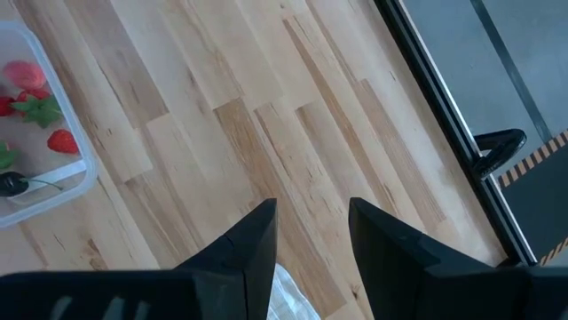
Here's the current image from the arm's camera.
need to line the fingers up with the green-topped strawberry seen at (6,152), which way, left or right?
Left for the green-topped strawberry seen at (6,152).
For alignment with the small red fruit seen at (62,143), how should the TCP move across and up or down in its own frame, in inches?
Shift 9.6 in to the left and 1.2 in down.
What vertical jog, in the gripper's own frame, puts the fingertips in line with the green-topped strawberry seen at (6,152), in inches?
Move 1.4 in down.
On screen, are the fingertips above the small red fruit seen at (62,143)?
No.
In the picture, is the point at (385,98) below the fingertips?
No.
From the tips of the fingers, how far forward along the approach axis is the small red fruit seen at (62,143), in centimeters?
Around 18.5 cm forward.
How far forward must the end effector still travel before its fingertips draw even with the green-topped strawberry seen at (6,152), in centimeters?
Still 17.6 cm.
